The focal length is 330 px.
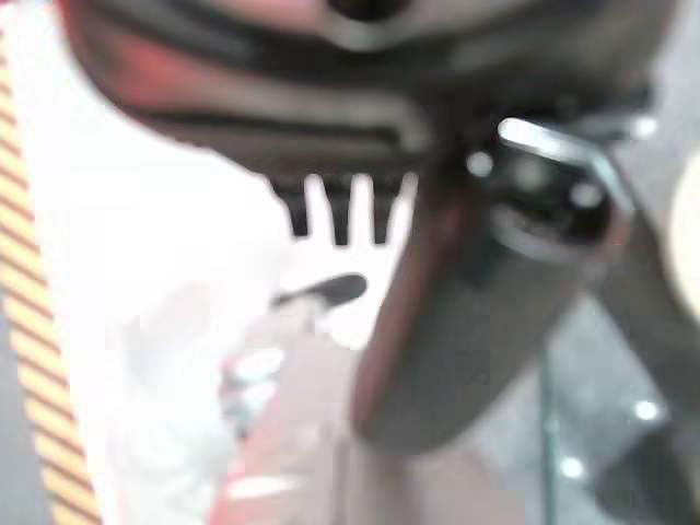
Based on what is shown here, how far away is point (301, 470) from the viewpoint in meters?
0.124

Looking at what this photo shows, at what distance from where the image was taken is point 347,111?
0.045 metres

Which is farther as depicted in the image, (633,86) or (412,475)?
(412,475)

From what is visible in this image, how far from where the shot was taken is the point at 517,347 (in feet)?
0.197

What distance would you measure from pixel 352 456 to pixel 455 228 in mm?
106

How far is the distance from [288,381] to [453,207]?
0.149 meters

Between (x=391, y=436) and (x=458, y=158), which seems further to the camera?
(x=391, y=436)

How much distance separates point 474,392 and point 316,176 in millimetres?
72

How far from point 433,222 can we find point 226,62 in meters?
0.037

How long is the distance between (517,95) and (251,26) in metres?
0.034

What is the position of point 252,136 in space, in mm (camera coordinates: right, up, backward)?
(-18, 22, -53)

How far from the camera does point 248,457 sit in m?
0.137

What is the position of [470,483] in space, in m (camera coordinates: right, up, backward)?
(0.035, -0.069, -0.111)

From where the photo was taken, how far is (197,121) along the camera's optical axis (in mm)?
50

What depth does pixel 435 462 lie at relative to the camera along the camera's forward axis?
11.7 cm

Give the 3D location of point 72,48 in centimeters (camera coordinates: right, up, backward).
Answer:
(-4.3, 3.3, -4.8)

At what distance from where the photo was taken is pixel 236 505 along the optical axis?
0.390ft

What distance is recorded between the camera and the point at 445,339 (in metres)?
0.062

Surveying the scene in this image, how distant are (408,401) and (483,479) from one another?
4.4 centimetres

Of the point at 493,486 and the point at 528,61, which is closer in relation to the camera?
the point at 528,61

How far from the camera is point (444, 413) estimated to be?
10.2 cm
